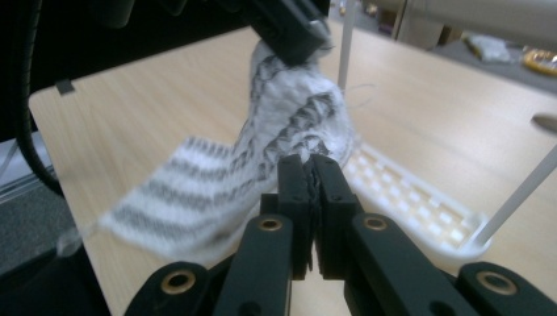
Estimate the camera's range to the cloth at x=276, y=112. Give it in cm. 14.7
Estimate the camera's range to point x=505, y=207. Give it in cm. 19.3
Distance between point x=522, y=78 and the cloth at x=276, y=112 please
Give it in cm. 218.1
